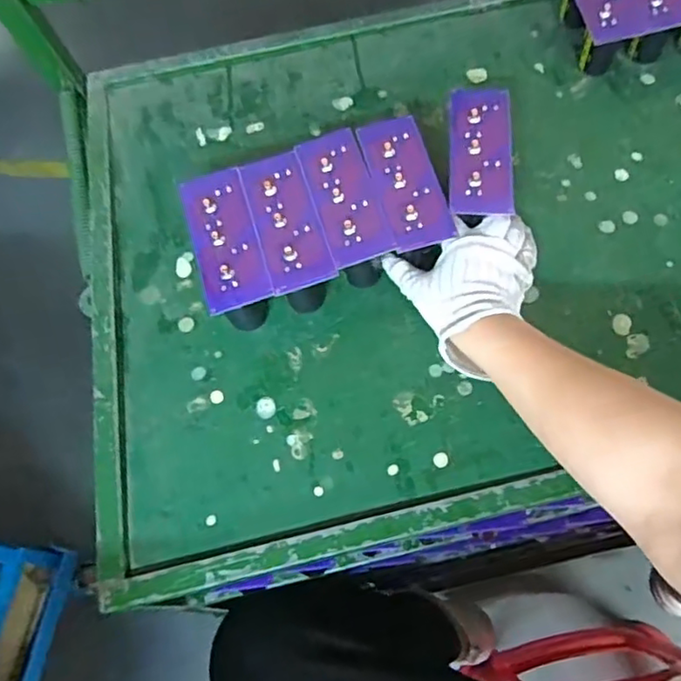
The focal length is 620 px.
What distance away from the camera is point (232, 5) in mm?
1483

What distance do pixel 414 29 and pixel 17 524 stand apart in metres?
1.330

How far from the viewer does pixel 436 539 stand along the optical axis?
56.7cm

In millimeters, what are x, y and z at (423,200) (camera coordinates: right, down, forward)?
(74, -120, 526)

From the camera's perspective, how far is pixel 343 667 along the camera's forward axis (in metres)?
0.567

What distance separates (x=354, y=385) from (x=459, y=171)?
206 millimetres

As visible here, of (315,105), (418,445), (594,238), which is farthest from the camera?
(315,105)

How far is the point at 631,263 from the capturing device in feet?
1.716

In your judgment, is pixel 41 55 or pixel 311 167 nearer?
pixel 311 167

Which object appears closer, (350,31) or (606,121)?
(606,121)

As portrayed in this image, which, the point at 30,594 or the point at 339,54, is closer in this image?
the point at 339,54

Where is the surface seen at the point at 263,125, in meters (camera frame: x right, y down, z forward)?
(-0.075, -0.223, 0.656)

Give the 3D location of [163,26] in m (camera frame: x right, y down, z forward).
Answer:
(-0.384, -0.703, 1.440)

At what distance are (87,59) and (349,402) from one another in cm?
126.6

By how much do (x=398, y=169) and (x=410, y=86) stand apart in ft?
0.525

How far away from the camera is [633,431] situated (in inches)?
13.38

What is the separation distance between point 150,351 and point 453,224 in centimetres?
28.7

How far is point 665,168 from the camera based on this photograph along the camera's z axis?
560 millimetres

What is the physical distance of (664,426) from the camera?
1.083 feet

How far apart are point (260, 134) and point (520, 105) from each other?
0.268m

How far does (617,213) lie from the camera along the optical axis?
55.0 centimetres

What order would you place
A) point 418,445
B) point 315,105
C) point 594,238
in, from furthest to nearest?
point 315,105 > point 594,238 > point 418,445

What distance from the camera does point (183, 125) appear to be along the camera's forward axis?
2.200 ft
